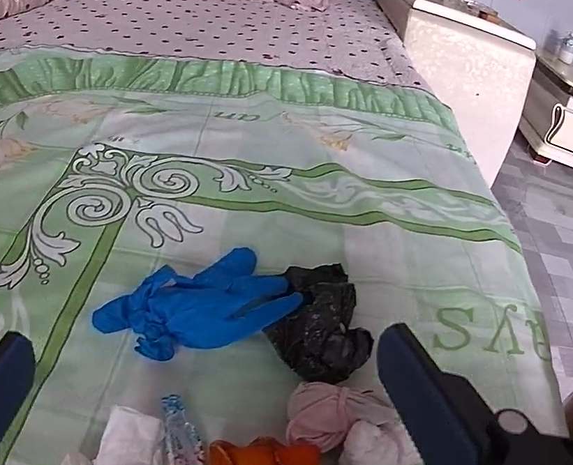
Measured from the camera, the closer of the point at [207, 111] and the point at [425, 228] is the point at [425, 228].
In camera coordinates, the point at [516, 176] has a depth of one thousand seven hundred seven millimetres.
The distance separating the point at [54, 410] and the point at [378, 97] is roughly six hundred ninety millimetres.
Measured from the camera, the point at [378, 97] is seven hundred thirty-three millimetres away.
